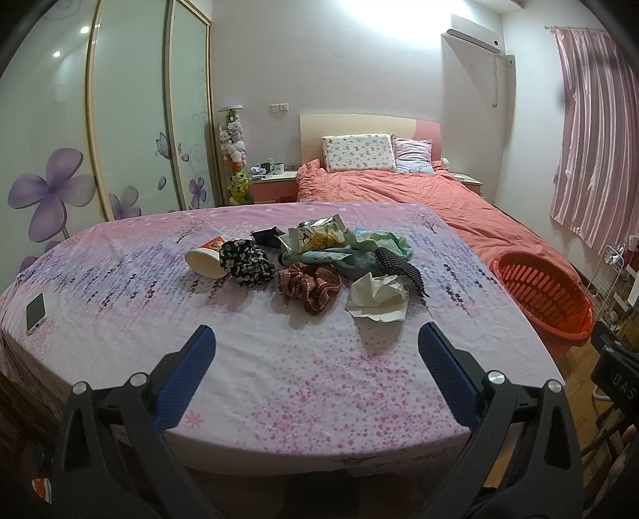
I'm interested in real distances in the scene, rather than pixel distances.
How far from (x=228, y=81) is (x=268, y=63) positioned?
439 millimetres

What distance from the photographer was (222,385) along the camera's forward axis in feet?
0.704

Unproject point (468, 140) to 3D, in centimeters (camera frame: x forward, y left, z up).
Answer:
(228.4, -179.8, 144.8)

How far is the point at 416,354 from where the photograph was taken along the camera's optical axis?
246 millimetres

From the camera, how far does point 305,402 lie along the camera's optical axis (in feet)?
0.671

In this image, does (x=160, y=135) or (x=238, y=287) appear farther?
(x=160, y=135)

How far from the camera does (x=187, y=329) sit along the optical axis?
0.901ft

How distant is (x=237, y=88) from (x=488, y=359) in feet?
8.792

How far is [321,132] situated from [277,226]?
6.553 feet

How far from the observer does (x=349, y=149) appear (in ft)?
6.883

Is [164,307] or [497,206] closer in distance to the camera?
[164,307]

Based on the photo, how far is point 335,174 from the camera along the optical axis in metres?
2.016

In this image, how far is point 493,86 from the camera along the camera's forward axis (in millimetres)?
1884

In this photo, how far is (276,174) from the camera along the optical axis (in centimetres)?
222.2

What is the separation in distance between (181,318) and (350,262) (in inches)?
10.00

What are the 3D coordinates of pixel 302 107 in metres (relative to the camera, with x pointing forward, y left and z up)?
(2.079, 0.158, 1.511)

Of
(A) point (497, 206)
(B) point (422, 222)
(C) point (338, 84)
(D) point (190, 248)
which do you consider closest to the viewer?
(D) point (190, 248)

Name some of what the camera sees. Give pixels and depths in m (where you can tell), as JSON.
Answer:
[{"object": "snack wrapper", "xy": [320, 236], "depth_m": 0.394}, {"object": "phone", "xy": [35, 313]}, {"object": "floral scrunchie", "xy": [246, 262], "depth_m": 0.330}, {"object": "plaid scrunchie", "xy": [310, 284], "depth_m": 0.301}, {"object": "crumpled white tissue", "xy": [378, 298], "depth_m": 0.293}, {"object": "tipped paper cup", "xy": [204, 260], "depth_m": 0.358}]
